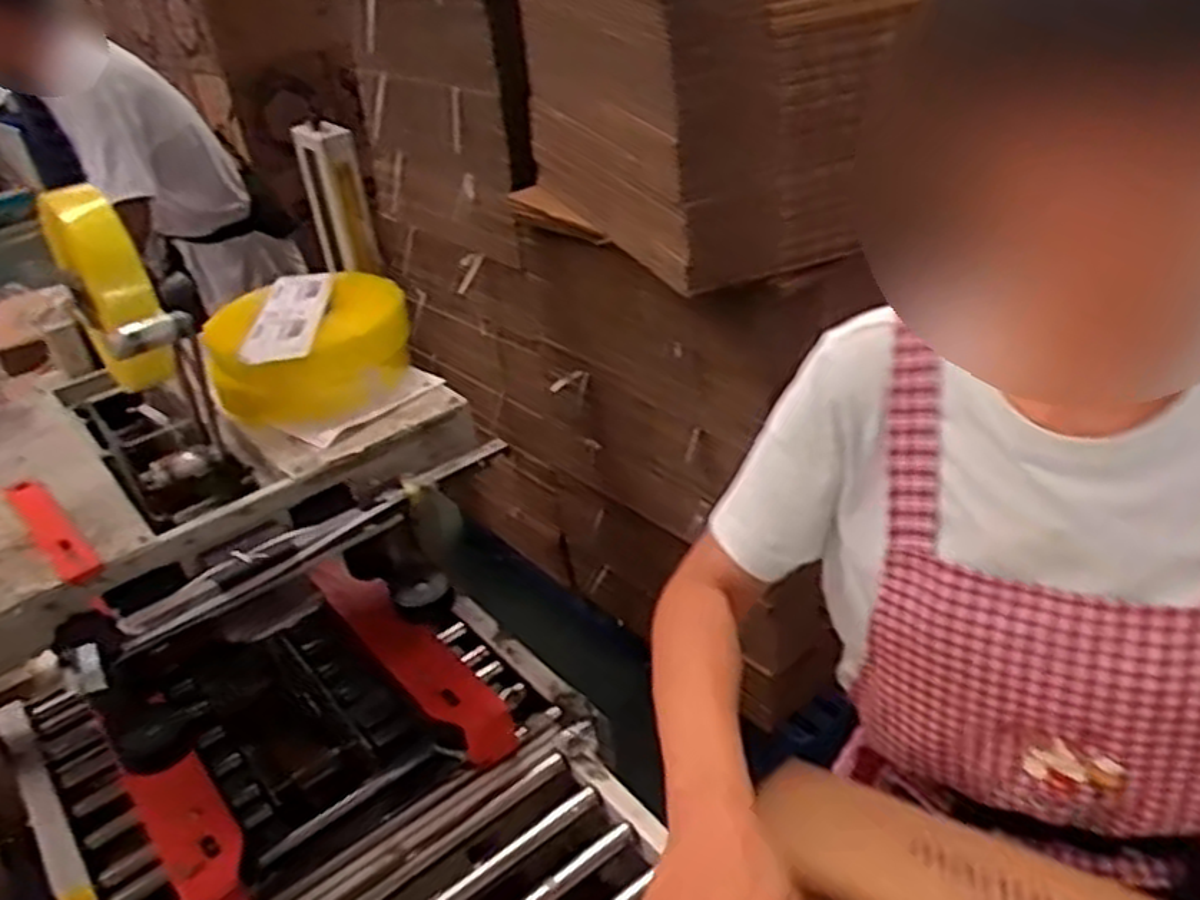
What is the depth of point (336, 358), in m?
1.277
